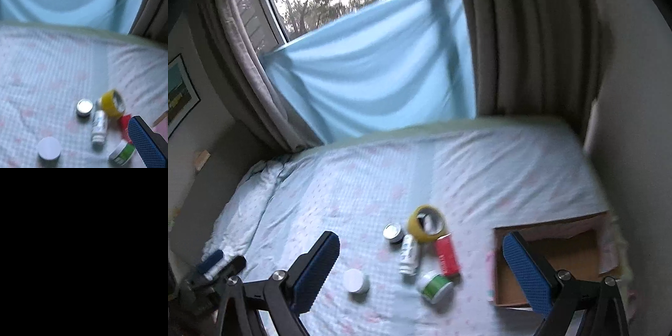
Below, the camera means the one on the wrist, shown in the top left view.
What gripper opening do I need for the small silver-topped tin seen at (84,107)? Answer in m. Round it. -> The small silver-topped tin seen at (84,107): about 0.05 meters.
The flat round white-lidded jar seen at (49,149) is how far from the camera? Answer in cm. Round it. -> That's 39 centimeters.
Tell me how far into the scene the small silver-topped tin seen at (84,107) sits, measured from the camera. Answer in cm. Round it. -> Approximately 49 centimeters.
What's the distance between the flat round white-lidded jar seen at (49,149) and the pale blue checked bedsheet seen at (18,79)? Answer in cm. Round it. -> Close to 31 centimeters.
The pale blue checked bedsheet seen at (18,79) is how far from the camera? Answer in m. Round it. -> It's roughly 0.59 meters from the lens.
